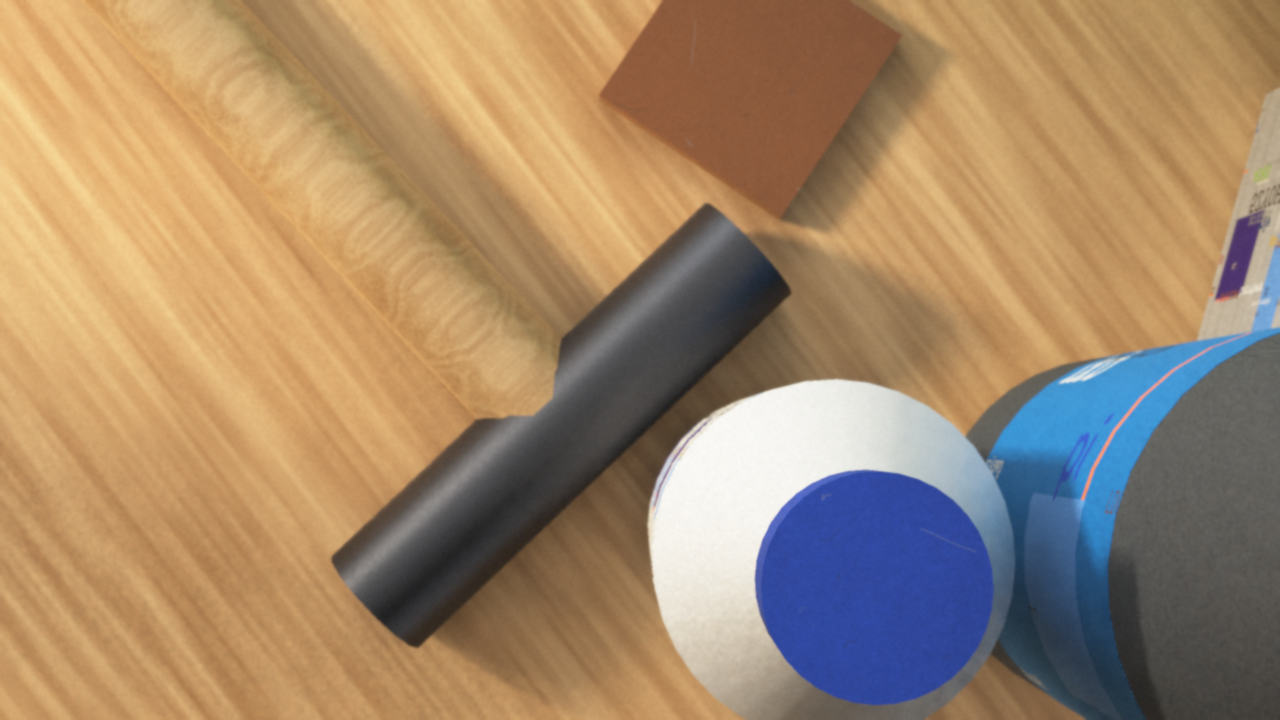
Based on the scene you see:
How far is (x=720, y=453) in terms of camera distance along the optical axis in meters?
0.288

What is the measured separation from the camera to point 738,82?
413 millimetres

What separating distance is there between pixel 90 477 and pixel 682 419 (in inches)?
5.17

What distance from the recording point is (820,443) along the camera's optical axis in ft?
0.903

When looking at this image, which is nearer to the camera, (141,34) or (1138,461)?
(1138,461)

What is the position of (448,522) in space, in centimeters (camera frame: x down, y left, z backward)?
(3.4, 4.0, -39.0)

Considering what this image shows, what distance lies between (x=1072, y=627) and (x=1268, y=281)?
11.9 cm

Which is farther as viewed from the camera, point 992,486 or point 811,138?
point 811,138

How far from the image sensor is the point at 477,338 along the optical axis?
39.2cm

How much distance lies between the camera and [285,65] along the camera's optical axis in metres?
0.399

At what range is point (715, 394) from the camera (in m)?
0.417

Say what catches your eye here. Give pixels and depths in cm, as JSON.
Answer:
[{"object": "hammer", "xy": [454, 313], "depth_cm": 39.2}]

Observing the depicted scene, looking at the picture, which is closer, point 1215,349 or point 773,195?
point 1215,349

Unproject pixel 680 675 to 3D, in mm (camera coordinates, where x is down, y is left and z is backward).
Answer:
(69, -9, -415)

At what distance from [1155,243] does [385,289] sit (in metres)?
0.170

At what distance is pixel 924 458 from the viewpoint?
277 millimetres

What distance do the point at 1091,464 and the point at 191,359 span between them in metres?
0.212

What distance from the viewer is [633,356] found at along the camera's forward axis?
39.1 cm
